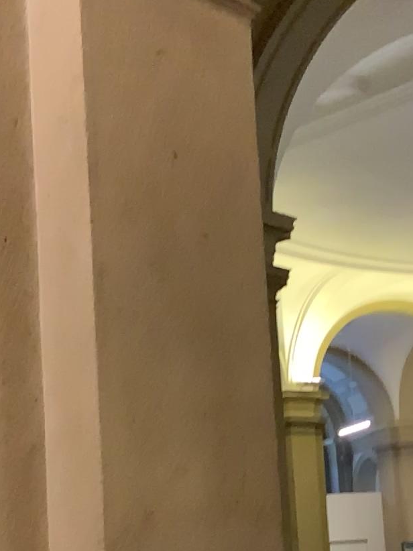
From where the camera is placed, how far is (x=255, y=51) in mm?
2750

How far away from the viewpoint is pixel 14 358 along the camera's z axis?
2.20 metres

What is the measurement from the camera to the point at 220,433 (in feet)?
7.67

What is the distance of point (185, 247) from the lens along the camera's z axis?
240 centimetres

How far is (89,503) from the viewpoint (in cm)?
215

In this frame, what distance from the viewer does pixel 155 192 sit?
92.9 inches

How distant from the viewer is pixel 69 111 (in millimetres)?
2336

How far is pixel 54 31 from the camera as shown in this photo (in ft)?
7.81
